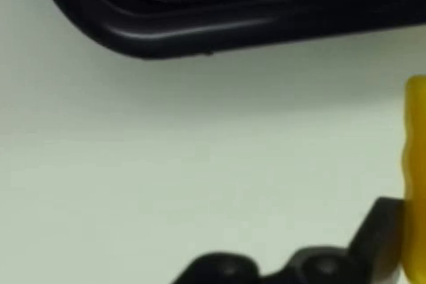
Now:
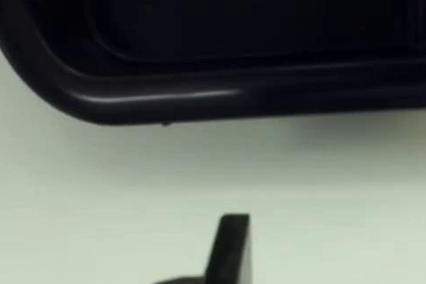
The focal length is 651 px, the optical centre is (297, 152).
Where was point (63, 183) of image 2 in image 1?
[107, 122]
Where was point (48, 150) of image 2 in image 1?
[91, 92]
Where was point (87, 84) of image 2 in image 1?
[133, 22]
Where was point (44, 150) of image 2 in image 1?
[87, 92]
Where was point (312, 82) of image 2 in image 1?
[339, 4]
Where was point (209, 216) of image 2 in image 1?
[244, 141]
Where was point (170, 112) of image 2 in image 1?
[211, 42]
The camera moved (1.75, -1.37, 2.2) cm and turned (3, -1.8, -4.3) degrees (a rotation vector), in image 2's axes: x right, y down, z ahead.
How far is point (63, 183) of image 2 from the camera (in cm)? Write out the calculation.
Same point in image 1: (107, 122)
Lens distortion: small
With the camera's turn undone = (107, 122) rotated by (-3, 1.8, 4.3) degrees = (131, 143)
Shift in x = 131 − 63 = 68 px
Pixels from centre = 131 − 297 = -166 px
Depth = (focal length × move right − pixels from centre × move ahead) ÷ shift = (651 × 1.75 − (-166) × 2.2) ÷ 68 = (1139.25 − (-365.2)) ÷ 68 = 1504.45 ÷ 68 = 22.1 cm
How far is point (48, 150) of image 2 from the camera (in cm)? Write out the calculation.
Same point in image 1: (91, 92)
Lens distortion: small
With the camera's turn undone = (91, 92) rotated by (-3, 1.8, 4.3) degrees = (118, 112)
Shift in x = 118 − 48 = 70 px
Pixels from centre = 118 − 297 = -179 px
Depth = (focal length × move right − pixels from centre × move ahead) ÷ shift = (651 × 1.75 − (-179) × 2.2) ÷ 70 = (1139.25 − (-393.8)) ÷ 70 = 1533.05 ÷ 70 = 21.9 cm
